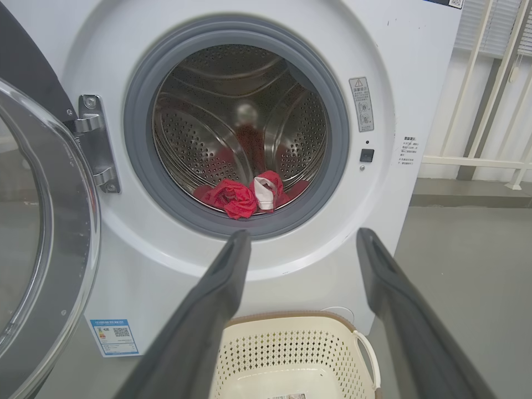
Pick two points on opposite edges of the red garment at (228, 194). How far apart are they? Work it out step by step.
Real size ≈ 6.4 cm
Opposite edges: (221, 208), (236, 181)
Size in the image = √((236 − 221)² + (208 − 181)²) = 31 px
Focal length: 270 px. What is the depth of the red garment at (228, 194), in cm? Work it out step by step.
Distance = focal length × real size / size in the image = 270 × 6.4 / 31 = 55.7 cm
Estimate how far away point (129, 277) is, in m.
0.480
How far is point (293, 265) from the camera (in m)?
0.543
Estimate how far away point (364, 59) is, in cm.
39.5
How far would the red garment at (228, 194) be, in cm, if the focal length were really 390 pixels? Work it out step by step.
Distance = focal length × real size / size in the image = 390 × 6.4 / 31 = 80.5 cm
